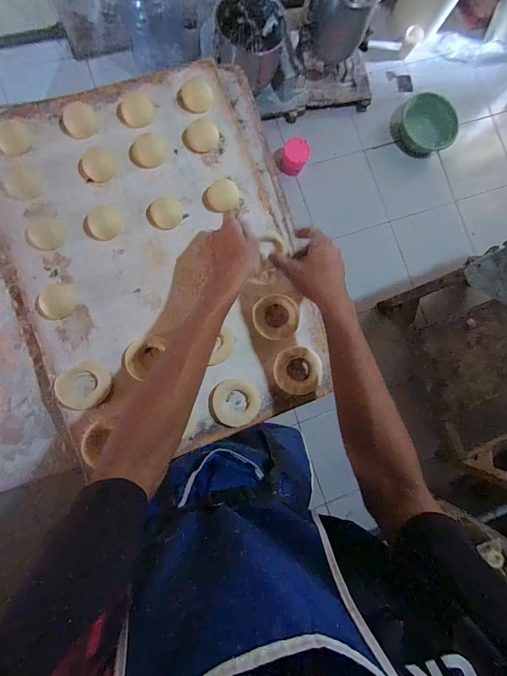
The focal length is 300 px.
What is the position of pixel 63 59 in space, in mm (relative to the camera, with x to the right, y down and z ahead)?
(-919, -1347, 1472)

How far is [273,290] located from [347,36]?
59.98 inches

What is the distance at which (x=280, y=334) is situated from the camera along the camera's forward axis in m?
0.481

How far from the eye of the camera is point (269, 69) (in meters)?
1.395

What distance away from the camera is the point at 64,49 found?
4.770ft

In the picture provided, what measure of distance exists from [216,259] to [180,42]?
1748 mm

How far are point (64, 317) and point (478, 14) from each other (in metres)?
2.628

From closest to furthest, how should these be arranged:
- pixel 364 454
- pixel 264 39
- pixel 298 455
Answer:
1. pixel 364 454
2. pixel 298 455
3. pixel 264 39

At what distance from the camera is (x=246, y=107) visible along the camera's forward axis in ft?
1.804

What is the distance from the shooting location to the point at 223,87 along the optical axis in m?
0.521

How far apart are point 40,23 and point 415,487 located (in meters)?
2.494

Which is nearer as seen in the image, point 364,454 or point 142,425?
point 142,425

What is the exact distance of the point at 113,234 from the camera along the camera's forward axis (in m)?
0.483

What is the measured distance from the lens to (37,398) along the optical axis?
498 mm

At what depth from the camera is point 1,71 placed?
1.442 meters

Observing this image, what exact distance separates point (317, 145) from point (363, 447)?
5.495 ft

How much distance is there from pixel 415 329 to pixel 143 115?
1.245 m

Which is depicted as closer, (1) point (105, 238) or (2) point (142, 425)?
(2) point (142, 425)

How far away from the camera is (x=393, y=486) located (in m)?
0.346

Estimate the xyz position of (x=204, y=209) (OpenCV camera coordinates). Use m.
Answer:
(-0.080, -0.210, 0.497)

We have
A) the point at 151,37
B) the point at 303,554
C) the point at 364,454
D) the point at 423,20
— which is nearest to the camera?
the point at 303,554

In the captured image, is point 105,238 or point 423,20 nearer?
point 105,238

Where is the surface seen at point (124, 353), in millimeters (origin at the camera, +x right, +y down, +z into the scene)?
(-196, 23, 464)
